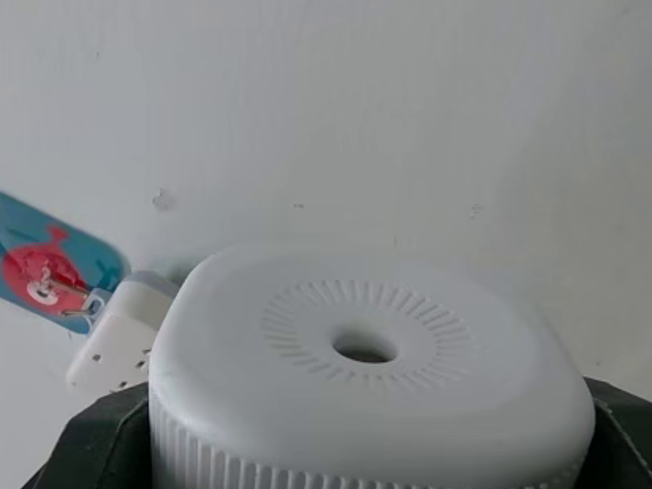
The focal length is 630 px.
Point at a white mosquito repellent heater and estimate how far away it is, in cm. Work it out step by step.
Location: (372, 421)
Edges: (154, 454), (572, 483)
Span in the image = √((572 - 154)² + (483 - 454)²) = 419 px
Real span ≈ 4.8 cm
Depth = focal length × real span / span in the image = 630 × 4.8 / 419 = 7.2 cm
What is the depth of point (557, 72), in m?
0.181
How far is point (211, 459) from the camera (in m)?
0.066
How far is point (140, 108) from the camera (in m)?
0.222
